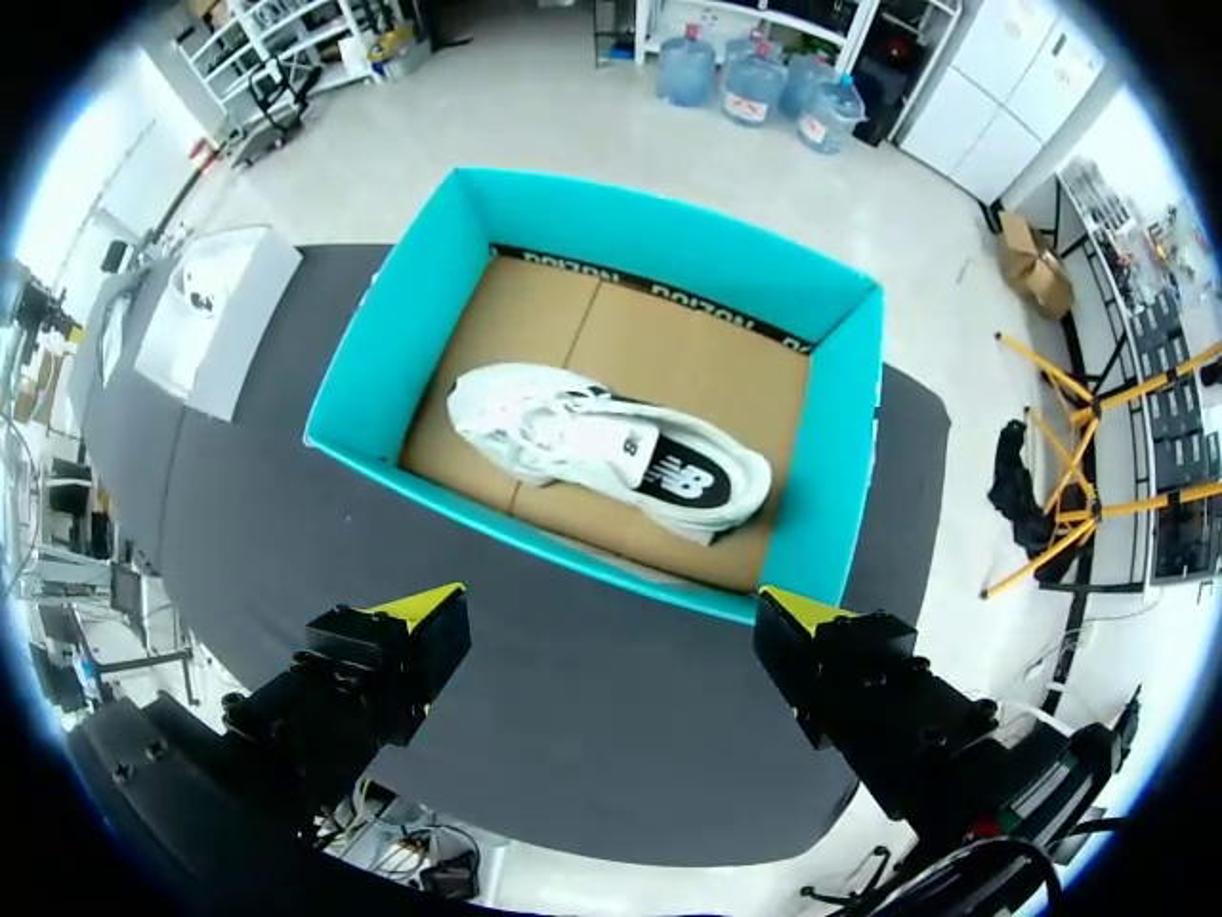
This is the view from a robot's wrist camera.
- I'm wondering whether the sneaker @ (545, 425) is less wide than 150 millimetres.
= yes
- Report the depth value at the sneaker @ (545, 425). Use millimeters. A rough figure will do. Digits only.
= 312
